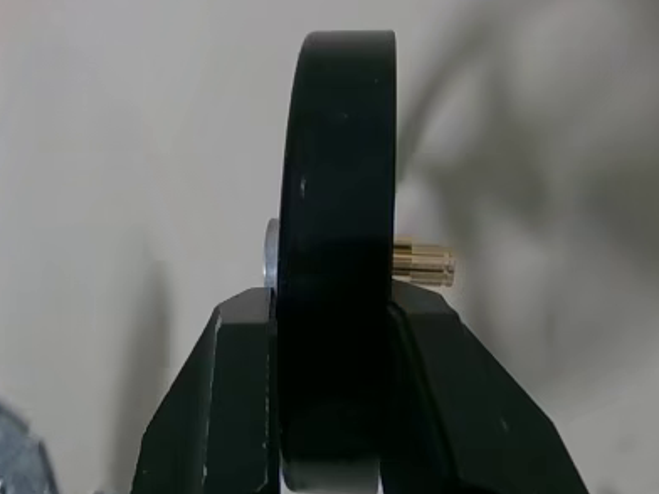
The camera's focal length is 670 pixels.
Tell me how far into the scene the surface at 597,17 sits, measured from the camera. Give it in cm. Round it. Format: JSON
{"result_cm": 14}
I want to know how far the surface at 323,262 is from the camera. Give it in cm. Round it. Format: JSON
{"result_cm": 8}
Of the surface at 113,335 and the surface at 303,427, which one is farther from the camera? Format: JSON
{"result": "surface at 113,335"}
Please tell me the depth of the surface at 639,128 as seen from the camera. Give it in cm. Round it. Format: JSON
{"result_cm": 13}
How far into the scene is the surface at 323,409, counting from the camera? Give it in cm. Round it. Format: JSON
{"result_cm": 9}
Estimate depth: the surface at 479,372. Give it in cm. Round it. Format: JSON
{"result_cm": 7}
